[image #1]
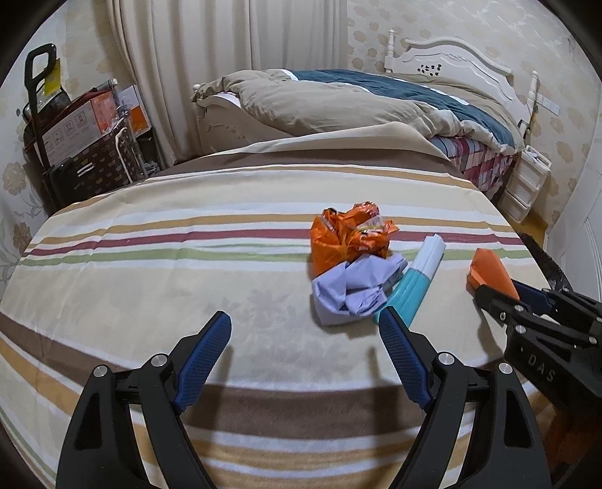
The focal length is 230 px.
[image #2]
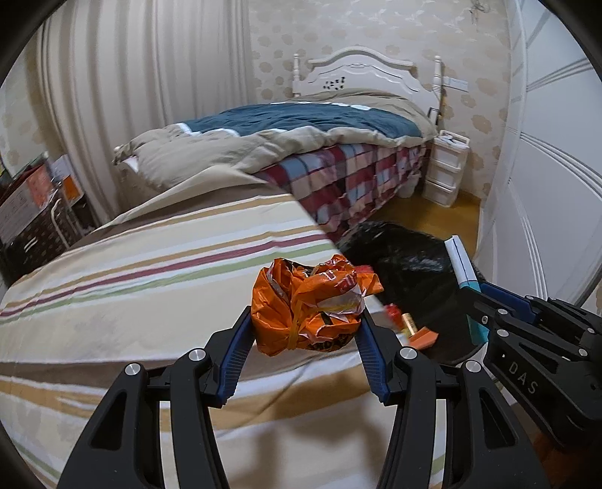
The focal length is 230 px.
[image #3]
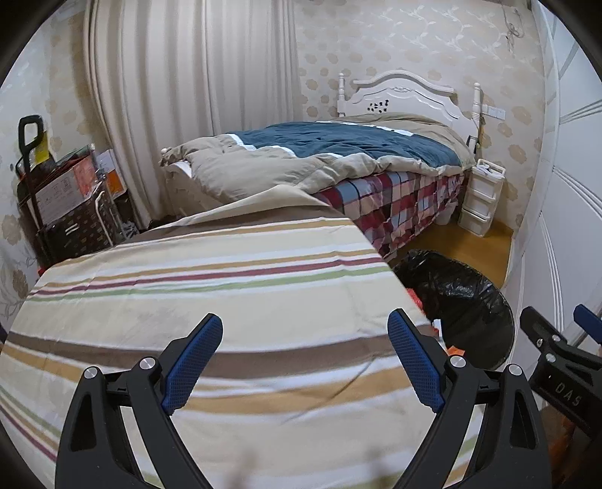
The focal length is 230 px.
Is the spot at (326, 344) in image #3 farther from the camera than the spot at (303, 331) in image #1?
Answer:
Yep.
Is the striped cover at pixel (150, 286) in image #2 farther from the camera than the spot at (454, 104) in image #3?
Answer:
Nope.
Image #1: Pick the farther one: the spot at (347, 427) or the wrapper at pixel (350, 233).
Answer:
The wrapper at pixel (350, 233).
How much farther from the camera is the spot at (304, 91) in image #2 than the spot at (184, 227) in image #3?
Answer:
167.4 cm.
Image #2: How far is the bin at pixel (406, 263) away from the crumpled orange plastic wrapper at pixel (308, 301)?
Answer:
About 36.0 cm.
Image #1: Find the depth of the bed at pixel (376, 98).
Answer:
About 36.3 cm.
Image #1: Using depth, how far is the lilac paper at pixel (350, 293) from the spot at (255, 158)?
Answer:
About 22.1 cm.
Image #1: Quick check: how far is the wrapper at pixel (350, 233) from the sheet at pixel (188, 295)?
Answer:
About 11.8 cm.
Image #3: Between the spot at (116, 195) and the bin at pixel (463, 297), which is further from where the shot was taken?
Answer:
The spot at (116, 195).
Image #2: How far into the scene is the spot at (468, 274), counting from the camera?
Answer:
About 14.5 cm.
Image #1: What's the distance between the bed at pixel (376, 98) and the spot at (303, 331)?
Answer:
About 44.5 cm.
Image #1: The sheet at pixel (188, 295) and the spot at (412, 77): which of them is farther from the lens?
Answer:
The spot at (412, 77).
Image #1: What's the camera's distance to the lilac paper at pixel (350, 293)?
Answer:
About 13.1 cm.
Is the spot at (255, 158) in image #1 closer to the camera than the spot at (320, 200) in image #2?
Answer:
Yep.
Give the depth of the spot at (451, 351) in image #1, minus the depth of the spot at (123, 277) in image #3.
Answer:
-17.9 cm.
